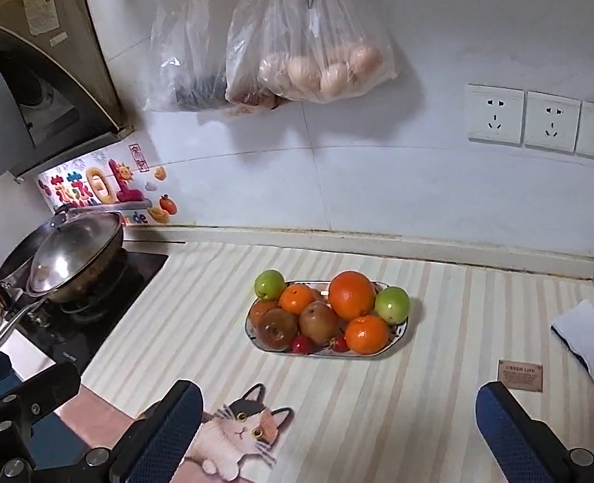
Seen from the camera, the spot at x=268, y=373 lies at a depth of 51.8 centimeters.
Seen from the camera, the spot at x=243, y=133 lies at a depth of 63.4 centimeters.
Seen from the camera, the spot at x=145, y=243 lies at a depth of 97.9 centimeters.
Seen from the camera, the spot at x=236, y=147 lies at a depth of 66.1 centimeters.
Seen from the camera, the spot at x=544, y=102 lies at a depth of 36.8 centimeters.
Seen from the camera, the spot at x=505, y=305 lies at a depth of 50.1 centimeters.
